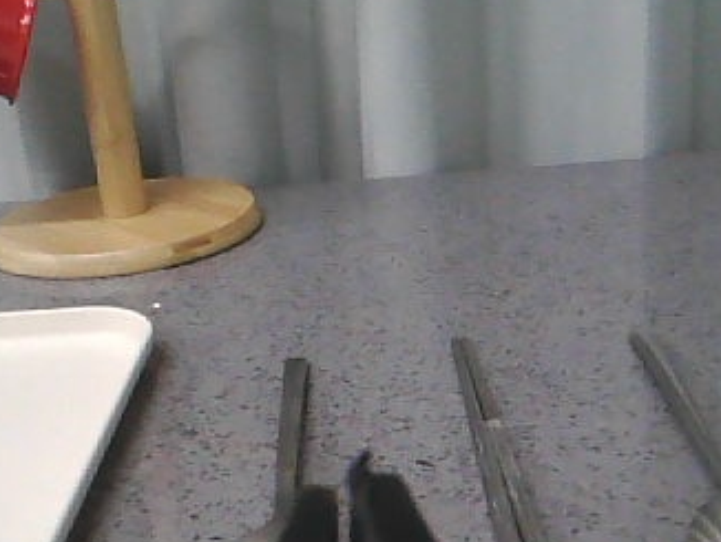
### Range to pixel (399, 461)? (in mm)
About 351 mm from the camera.

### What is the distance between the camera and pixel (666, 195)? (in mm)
Around 598 mm.

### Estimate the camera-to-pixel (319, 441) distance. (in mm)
367 mm.

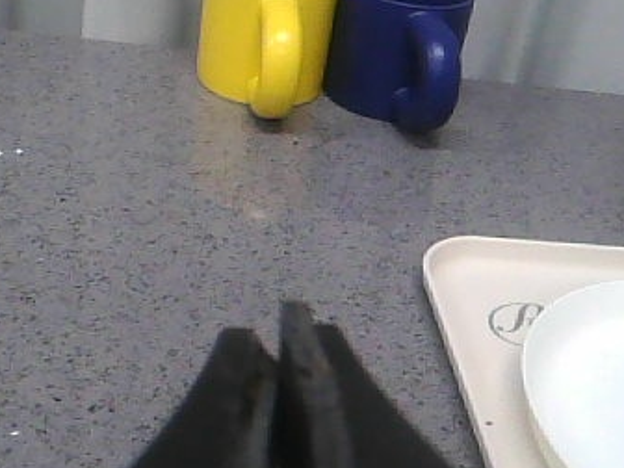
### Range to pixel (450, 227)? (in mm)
About 497 mm from the camera.

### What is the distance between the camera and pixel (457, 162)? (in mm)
Around 566 mm.

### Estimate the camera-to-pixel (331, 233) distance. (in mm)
474 mm.

